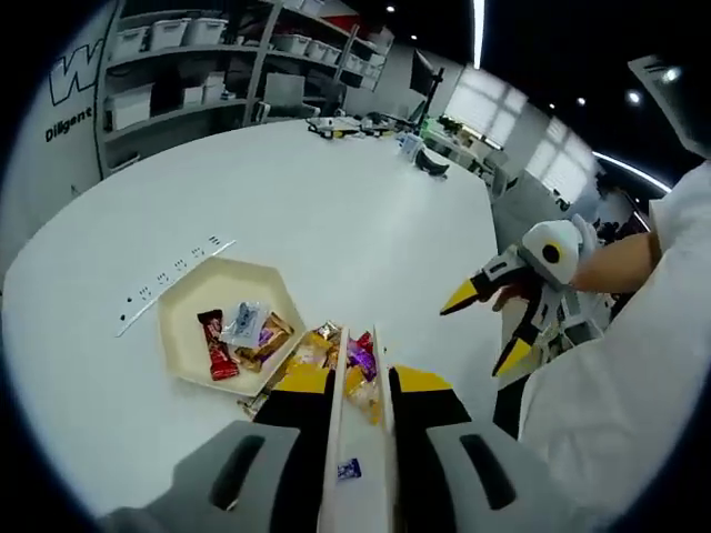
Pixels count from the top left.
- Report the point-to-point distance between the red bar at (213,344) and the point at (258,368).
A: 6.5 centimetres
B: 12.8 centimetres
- A
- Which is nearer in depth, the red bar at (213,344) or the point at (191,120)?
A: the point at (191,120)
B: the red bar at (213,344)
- B
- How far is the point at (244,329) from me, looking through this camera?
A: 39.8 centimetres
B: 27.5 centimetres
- B
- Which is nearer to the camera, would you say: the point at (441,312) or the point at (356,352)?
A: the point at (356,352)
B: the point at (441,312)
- B
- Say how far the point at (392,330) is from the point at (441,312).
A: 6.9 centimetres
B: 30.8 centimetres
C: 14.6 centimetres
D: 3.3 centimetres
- C
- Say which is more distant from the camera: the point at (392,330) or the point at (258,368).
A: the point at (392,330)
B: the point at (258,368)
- A
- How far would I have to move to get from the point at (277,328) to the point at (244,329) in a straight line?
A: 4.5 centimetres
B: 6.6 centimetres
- A
